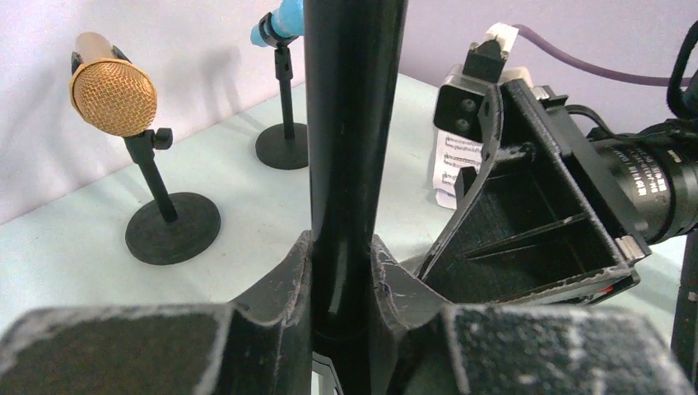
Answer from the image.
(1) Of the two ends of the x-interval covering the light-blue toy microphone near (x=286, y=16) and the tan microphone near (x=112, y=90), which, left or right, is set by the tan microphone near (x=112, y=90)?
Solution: Left
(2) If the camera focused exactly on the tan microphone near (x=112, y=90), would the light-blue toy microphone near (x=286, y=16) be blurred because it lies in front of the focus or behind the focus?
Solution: Behind the focus
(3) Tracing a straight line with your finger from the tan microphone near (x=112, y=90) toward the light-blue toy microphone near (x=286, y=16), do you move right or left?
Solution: Right
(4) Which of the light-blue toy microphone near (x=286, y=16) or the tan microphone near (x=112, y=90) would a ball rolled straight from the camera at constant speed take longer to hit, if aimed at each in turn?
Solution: The light-blue toy microphone
